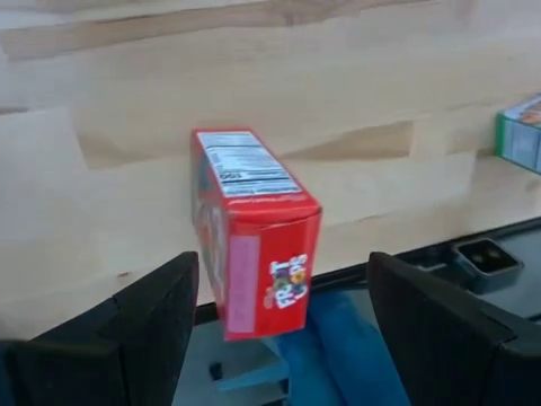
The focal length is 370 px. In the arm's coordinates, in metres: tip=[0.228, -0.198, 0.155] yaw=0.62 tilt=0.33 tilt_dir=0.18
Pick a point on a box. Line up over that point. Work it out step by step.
Box: at (256, 210)
Spot straight below the gripper: (234, 183)
Error right in the image ≈ 0.003 m
Error up in the image ≈ -0.004 m
Image right, in the arm's axes = (cos(yaw), sin(yaw)) = (cos(0.62), sin(0.62)) = (0.814, 0.581)
Image up, in the arm's axes = (-sin(yaw), cos(yaw)) = (-0.581, 0.814)
Move = error right × image right + error up × image up = 0.003 × (0.814, 0.581) + (-0.004) × (-0.581, 0.814) = (0.005, -0.002) m
Goal = tip + move = (0.228, -0.198) + (0.005, -0.002) = (0.233, -0.200) m
Length of the move = √(0.005² + (-0.002)²) = 0.005 m
Lined up before the move (within 0.02 m)? 0.005 < 0.02, so yes
